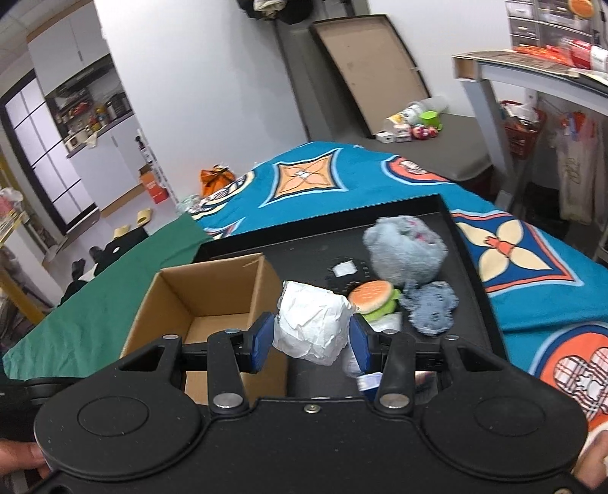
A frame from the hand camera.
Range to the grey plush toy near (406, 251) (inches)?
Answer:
11.4 inches
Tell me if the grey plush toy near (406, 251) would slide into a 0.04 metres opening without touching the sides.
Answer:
No
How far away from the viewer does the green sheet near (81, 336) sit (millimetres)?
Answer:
427 millimetres
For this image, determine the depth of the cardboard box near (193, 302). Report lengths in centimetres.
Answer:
34.7 centimetres
